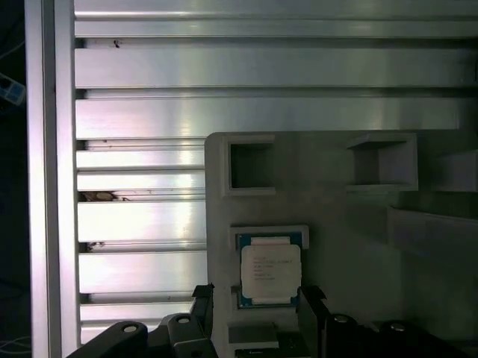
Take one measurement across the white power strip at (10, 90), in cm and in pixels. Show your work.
Actual size ≈ 7.3 cm
Edge pixels: (6, 100), (15, 81)
Apparent size = √((15 − 6)² + (100 − 81)²) = 21 px
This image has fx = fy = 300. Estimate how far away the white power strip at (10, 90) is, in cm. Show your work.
Distance from the camera = focal length × actual size / apparent size = 300 × 7.3 / 21 = 104.3 cm
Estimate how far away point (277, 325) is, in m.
0.227
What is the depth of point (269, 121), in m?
0.232
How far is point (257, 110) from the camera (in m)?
0.232
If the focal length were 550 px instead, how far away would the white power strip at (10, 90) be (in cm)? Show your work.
Distance from the camera = focal length × actual size / apparent size = 550 × 7.3 / 21 = 191.2 cm
